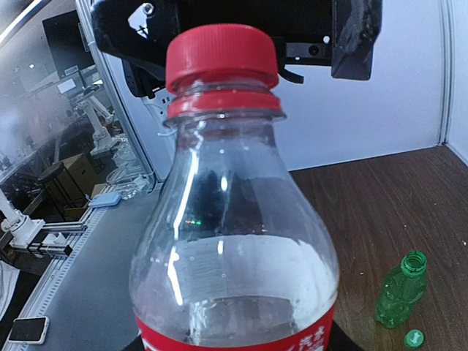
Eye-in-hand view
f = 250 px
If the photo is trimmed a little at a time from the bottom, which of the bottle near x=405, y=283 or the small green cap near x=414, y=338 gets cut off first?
the small green cap
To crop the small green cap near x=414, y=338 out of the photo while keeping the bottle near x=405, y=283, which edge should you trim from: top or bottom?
bottom
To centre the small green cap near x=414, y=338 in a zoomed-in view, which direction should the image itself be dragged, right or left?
left
